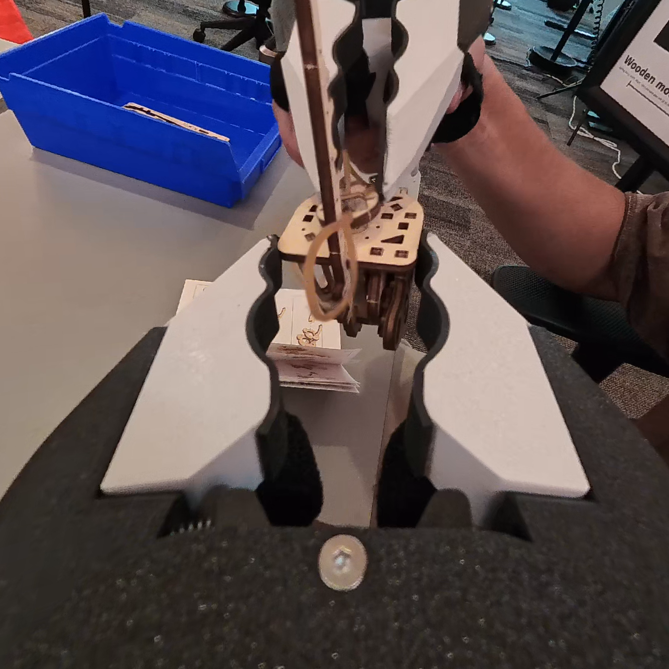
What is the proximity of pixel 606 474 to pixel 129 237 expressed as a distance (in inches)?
19.18

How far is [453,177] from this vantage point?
1794 millimetres

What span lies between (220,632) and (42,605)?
0.02 m

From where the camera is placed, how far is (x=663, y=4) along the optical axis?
387mm

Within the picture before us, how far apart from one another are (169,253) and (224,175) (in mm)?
108

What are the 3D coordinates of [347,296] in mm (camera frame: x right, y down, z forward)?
(4, -14, 126)

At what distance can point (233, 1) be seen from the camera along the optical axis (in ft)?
7.91

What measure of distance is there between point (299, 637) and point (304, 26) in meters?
0.10

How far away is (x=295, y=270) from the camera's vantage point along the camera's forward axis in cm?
46.4

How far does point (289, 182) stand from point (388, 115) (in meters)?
0.46

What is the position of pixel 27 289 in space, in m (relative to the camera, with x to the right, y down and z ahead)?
(-0.291, -0.048, 0.392)

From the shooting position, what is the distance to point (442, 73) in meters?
0.13

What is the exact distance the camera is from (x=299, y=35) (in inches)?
2.85

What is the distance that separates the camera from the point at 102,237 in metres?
0.44

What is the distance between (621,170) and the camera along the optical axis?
7.074 feet

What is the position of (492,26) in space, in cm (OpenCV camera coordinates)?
(144.5, -284.0, 327.8)

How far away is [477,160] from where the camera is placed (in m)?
0.31
